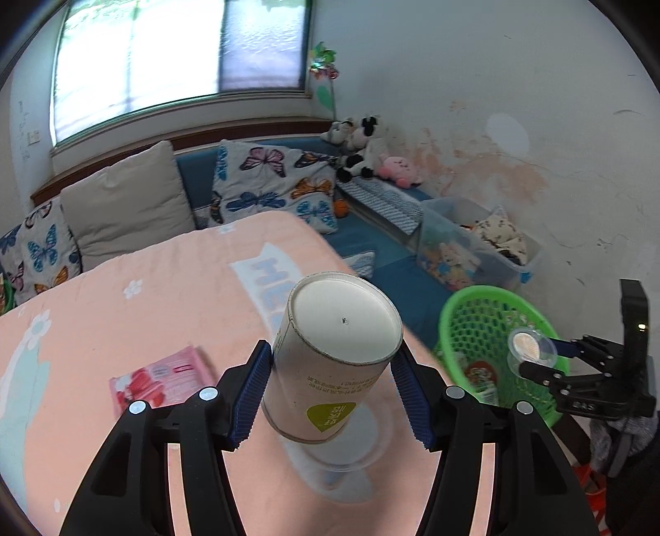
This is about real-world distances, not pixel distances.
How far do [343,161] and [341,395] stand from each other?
1.321m

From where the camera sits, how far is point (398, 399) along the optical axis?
23.8 cm

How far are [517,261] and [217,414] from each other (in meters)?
0.842

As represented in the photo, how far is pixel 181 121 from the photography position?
123.5 centimetres

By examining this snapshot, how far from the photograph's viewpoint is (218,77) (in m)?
1.230

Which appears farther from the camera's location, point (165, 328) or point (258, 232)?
point (258, 232)

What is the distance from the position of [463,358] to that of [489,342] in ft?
0.217

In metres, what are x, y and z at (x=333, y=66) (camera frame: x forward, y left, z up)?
(1.016, -0.024, 1.165)

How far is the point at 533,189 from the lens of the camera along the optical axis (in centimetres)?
64.6

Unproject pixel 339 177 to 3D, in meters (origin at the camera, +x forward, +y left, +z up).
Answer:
(1.228, -0.050, 0.530)

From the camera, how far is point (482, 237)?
709 millimetres

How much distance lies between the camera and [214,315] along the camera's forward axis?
0.308 metres

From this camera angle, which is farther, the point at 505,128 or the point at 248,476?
the point at 505,128

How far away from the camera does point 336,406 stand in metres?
0.109

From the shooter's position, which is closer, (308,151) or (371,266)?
(371,266)

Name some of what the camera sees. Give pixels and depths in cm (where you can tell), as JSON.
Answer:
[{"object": "clear round lid", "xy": [351, 445]}, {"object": "pink snack wrapper", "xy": [161, 379], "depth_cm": 19.8}, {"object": "peach tablecloth", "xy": [124, 330], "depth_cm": 26.3}, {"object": "upturned beige paper cup", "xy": [330, 363], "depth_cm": 9.2}, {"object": "clear storage bin", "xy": [474, 243]}]

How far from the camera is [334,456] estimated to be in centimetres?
19.1

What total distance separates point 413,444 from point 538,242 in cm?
89.4
